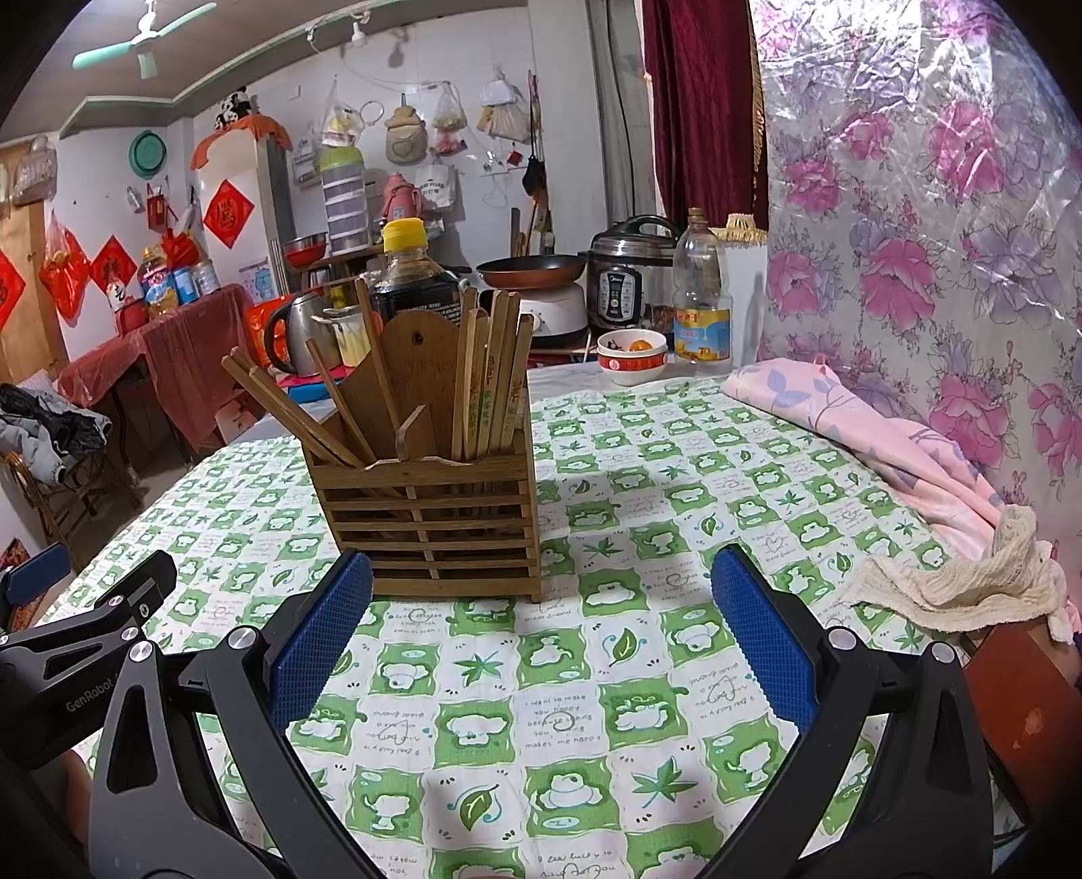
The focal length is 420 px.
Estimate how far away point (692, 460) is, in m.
0.421
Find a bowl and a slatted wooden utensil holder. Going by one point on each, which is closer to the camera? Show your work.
Bowl: pixel (629, 367), depth ≈ 63.8 cm
Slatted wooden utensil holder: pixel (467, 535), depth ≈ 25.9 cm
Compare the depths: 25.9 < 63.8
Closer to the camera: slatted wooden utensil holder
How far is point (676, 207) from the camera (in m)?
0.896
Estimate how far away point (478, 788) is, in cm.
15.0
